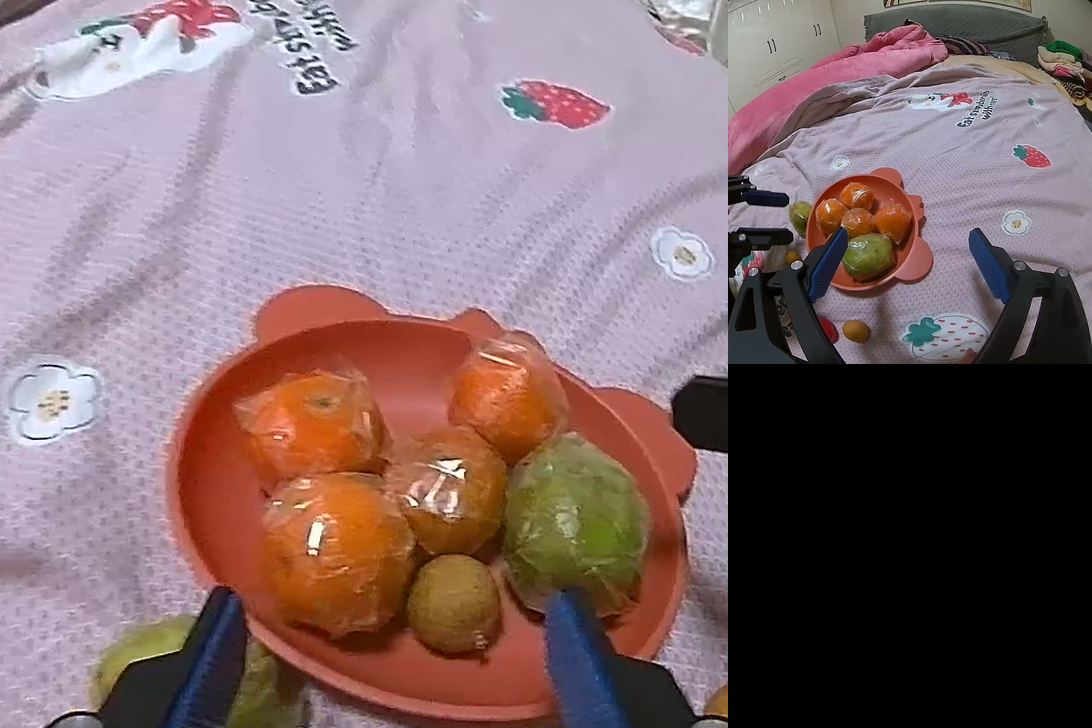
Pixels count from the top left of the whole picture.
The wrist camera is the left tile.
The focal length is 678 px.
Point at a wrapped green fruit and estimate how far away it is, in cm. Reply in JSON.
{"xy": [573, 526], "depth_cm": 17.6}
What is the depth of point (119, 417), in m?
0.205
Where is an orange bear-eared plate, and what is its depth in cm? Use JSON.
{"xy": [219, 498], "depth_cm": 19.1}
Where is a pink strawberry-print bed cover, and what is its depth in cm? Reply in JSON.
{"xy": [285, 179], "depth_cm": 28.0}
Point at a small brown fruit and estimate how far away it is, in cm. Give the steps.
Position in the image: (452, 605)
Edges: (406, 603), (506, 607)
Size in the image = √((506 - 406)² + (607 - 603)²) = 100 px
Real size ≈ 2.7 cm
Distance = focal length · real size / size in the image = 678 · 2.7 / 100 = 18.3 cm
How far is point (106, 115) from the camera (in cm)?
29.5
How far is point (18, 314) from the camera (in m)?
0.211
